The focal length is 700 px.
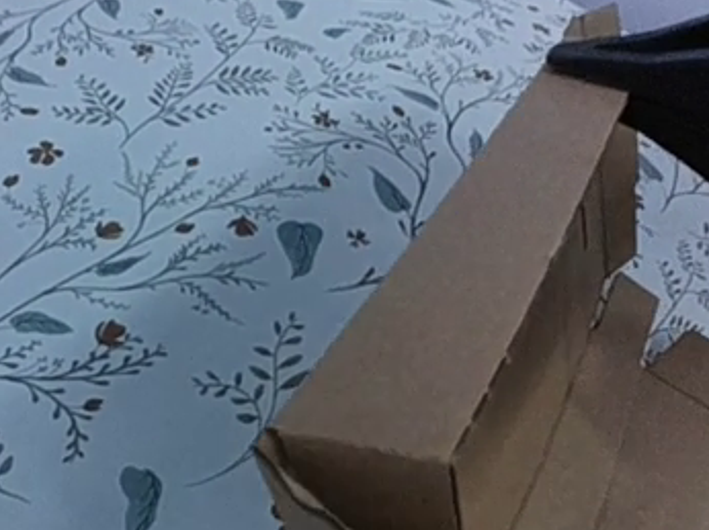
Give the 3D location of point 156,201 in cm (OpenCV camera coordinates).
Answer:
(-8.4, -2.8, 29.0)

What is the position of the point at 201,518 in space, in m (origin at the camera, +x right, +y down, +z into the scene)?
(-0.046, 0.078, 0.200)

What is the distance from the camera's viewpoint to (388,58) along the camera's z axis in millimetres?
425

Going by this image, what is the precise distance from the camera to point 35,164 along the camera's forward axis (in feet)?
0.947

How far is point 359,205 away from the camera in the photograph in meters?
0.318

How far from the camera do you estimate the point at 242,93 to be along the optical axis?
362 millimetres

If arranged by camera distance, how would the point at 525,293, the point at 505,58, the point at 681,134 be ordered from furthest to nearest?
the point at 505,58
the point at 681,134
the point at 525,293

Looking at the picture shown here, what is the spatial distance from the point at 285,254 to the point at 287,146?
0.245 ft

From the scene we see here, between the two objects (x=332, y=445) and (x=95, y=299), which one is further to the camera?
(x=95, y=299)

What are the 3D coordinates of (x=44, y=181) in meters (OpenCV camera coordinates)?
(-0.134, -0.039, 0.283)

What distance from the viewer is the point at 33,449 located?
20.0 centimetres

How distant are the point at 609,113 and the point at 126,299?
7.01 inches

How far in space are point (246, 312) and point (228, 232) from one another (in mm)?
43

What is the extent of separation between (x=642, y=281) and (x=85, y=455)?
273mm

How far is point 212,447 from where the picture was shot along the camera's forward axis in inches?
8.58

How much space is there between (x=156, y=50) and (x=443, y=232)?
0.299m

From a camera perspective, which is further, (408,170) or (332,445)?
(408,170)

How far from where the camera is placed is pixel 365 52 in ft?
1.390

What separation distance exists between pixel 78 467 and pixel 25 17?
303 mm

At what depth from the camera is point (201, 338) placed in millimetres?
247

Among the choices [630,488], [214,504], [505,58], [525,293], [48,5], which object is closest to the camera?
[525,293]

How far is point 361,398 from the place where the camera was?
0.100 meters

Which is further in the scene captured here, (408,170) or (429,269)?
(408,170)
